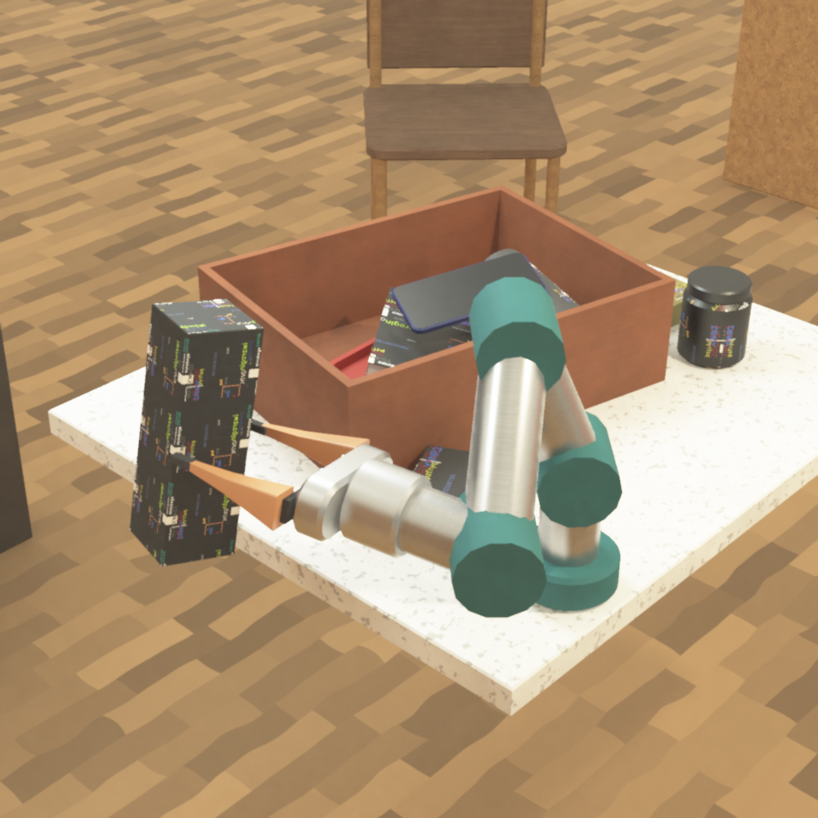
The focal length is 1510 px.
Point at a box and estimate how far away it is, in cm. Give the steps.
Position in the image: (194, 424)
Opposite edges: (183, 562), (209, 300)
Apparent size = √((209 - 183)² + (562 - 300)²) = 263 px
Real size ≈ 21.8 cm
Depth = focal length · real size / apparent size = 1510 · 21.8 / 263 = 125.2 cm
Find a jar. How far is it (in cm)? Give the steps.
Position in the image: (715, 317)
Opposite edges: (709, 368), (721, 266)
Apparent size = √((721 - 709)² + (368 - 266)²) = 103 px
Real size ≈ 11.2 cm
Depth = focal length · real size / apparent size = 1510 · 11.2 / 103 = 164.2 cm
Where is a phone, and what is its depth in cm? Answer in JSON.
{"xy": [456, 292], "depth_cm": 157.5}
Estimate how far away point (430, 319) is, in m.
1.548
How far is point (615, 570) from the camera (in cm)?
129.2
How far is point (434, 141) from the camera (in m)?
3.297
